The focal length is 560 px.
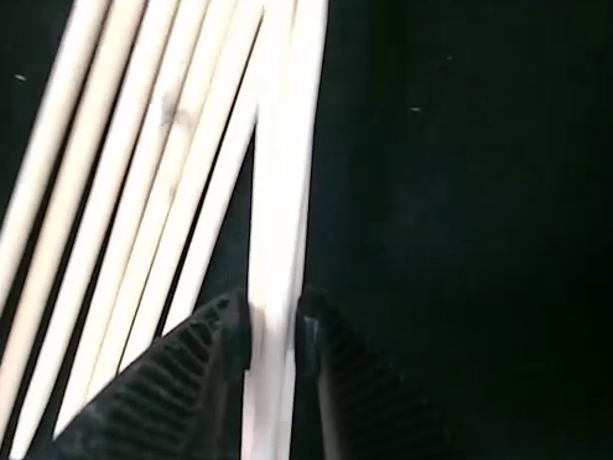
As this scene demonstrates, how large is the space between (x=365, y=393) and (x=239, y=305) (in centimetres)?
4.2

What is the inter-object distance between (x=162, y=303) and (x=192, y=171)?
0.037 meters

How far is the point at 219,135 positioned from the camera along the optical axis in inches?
5.50

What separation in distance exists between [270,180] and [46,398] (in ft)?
0.306

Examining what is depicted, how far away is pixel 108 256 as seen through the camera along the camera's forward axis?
0.490ft

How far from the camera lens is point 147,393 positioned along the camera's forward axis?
0.322ft

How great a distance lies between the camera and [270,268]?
5.34 inches

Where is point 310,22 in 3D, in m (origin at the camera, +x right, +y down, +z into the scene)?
(0.001, -0.047, 0.128)

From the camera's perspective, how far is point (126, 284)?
151mm

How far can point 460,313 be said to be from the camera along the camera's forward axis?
0.518 ft

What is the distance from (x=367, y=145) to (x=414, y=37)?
0.028 metres

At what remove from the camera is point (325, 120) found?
0.141 metres

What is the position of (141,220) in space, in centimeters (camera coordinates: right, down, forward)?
(-4.3, -0.3, 14.7)

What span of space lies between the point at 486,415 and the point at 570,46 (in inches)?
4.12

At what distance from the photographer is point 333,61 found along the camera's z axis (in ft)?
0.447

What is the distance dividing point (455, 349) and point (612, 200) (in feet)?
0.189

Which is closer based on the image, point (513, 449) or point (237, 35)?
point (237, 35)

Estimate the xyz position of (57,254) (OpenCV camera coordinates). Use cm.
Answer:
(-6.6, 0.7, 14.9)

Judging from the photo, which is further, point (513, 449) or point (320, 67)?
point (513, 449)

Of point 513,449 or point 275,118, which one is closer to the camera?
point 275,118

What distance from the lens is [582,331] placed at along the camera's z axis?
16.1 cm
